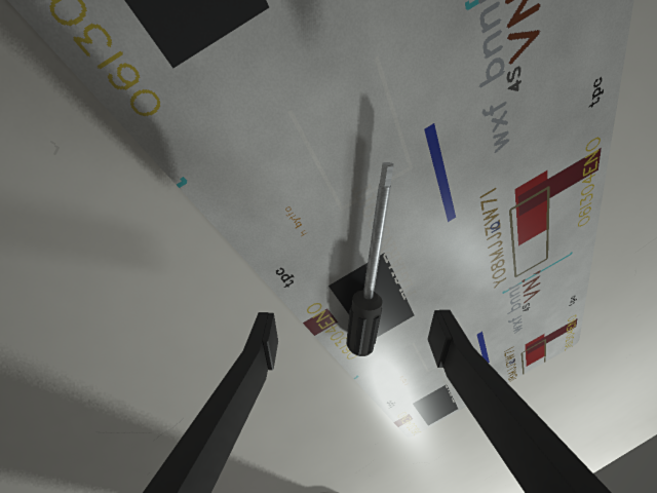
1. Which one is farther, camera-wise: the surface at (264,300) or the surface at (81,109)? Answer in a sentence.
Between the surface at (264,300) and the surface at (81,109), the more distant from the lens is the surface at (264,300).
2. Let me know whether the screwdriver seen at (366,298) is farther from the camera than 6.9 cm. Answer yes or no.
Yes
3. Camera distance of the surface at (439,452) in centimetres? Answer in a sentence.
From the viewpoint of this photo, the surface at (439,452) is 38.9 cm away.
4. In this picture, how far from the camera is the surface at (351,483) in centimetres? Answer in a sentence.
Relative to the camera, the surface at (351,483) sits at a depth of 35.8 cm.
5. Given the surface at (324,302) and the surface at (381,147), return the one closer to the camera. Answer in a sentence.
Of the surface at (381,147) and the surface at (324,302), the one nearer the lens is the surface at (381,147).
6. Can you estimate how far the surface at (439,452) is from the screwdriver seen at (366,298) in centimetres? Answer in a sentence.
distance from the screwdriver seen at (366,298) to the surface at (439,452) is roughly 34.9 cm
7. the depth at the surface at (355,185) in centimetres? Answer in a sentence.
The distance between the lens and the surface at (355,185) is 14.3 cm.
